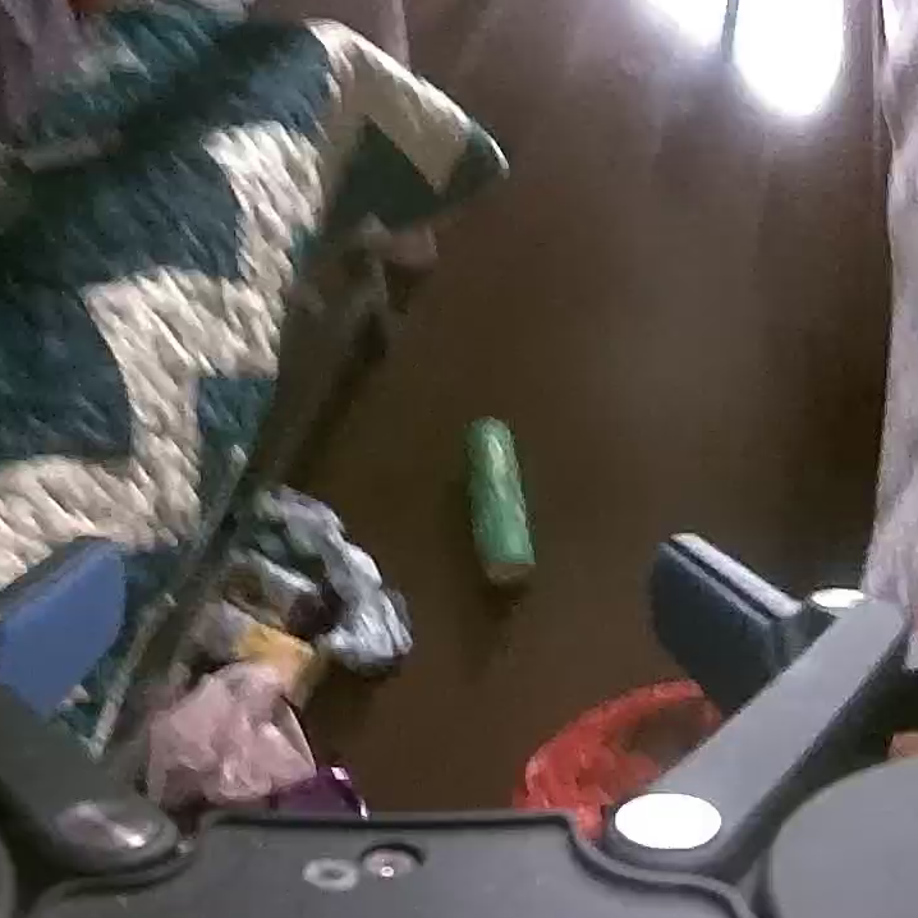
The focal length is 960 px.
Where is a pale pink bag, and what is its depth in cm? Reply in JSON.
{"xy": [223, 731], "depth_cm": 67.0}
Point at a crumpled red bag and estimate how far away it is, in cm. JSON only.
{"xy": [606, 744], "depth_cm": 67.2}
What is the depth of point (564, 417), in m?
0.90
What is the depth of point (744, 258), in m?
0.99
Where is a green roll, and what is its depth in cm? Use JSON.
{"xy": [497, 501], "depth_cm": 80.4}
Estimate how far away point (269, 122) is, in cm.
64.2
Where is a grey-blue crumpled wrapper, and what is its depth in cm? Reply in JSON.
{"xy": [350, 584], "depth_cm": 78.0}
